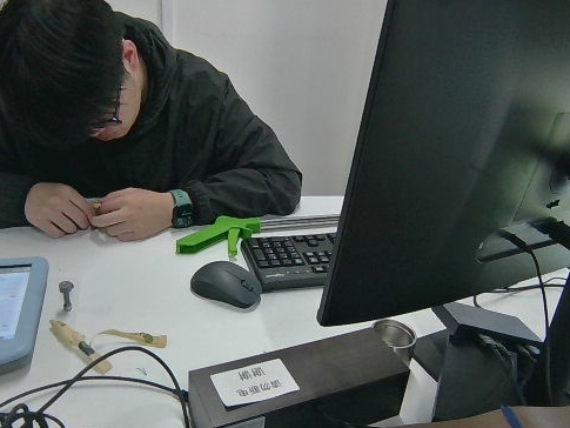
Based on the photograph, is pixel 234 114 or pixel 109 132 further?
pixel 234 114

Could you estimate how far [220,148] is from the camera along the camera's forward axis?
1.037 meters

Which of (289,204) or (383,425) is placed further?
(289,204)

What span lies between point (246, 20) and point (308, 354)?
1.793 metres

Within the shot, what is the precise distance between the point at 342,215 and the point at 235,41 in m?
1.831

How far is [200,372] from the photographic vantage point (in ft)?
1.828

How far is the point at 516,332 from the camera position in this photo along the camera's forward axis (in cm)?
70.2

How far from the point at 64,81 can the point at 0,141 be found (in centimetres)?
25.2

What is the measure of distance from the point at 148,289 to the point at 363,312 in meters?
0.372

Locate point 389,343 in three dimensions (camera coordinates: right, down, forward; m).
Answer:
(0.133, 0.166, 0.687)

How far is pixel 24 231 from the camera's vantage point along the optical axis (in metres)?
0.901

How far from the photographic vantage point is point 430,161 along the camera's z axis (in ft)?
1.555

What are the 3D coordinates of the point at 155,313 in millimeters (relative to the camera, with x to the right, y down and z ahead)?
(-177, 136, 740)

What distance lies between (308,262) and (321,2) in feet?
5.258

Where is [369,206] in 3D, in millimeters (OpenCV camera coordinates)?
(73, -7, 471)

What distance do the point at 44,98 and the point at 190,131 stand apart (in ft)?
0.922

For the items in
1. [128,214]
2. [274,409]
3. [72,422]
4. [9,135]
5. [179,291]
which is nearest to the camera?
[274,409]

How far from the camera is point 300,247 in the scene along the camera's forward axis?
90.5cm

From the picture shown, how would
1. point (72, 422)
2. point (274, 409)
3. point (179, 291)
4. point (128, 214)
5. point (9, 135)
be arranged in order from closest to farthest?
1. point (274, 409)
2. point (72, 422)
3. point (179, 291)
4. point (128, 214)
5. point (9, 135)

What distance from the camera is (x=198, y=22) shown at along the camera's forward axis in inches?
82.51

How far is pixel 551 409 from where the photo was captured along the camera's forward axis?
1.637 feet

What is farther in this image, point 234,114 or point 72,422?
point 234,114

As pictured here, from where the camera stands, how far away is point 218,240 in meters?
0.926
